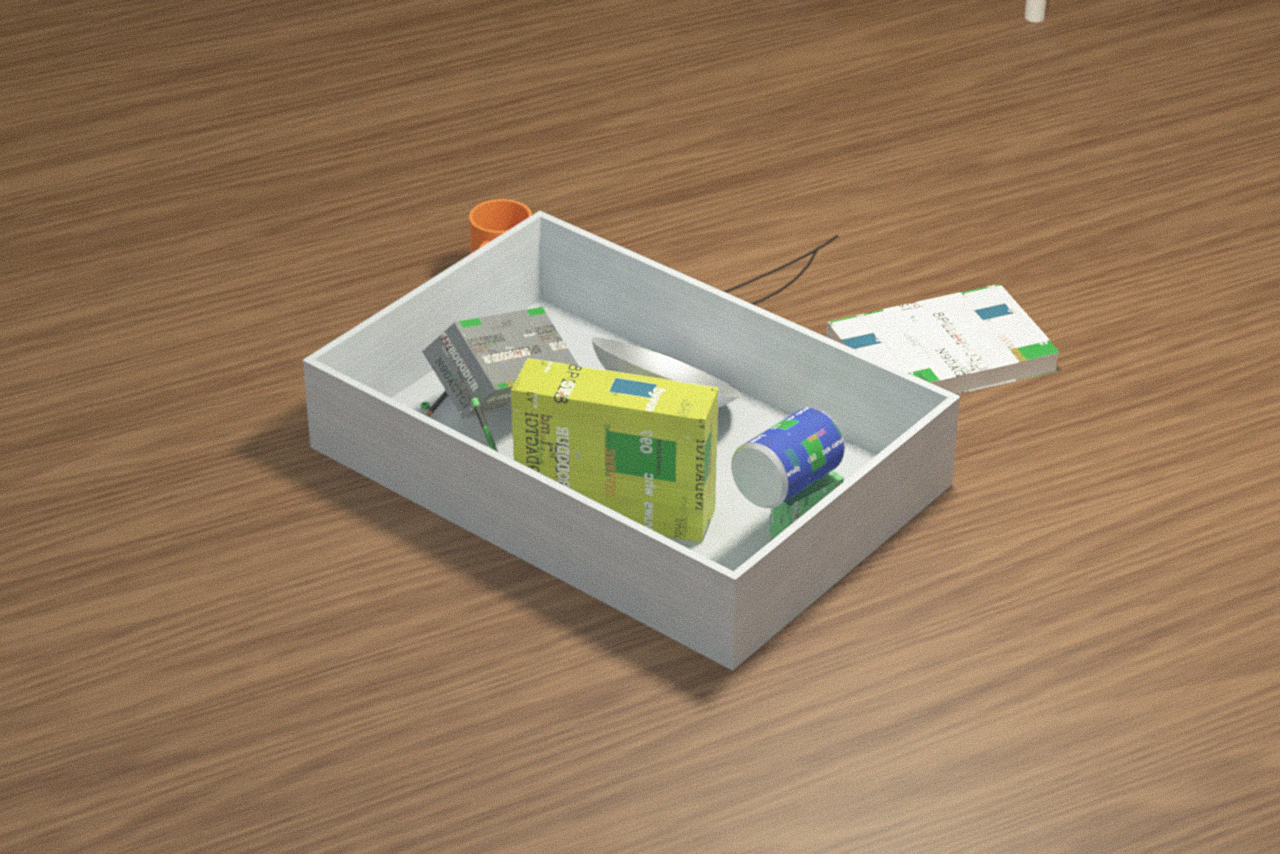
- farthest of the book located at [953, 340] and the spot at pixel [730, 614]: book located at [953, 340]
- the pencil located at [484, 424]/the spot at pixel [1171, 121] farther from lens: spot at pixel [1171, 121]
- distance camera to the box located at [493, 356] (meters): 3.02
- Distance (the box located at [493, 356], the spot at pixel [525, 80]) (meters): 0.85
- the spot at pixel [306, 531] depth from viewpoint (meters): 2.96
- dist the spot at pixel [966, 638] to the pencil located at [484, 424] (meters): 0.57
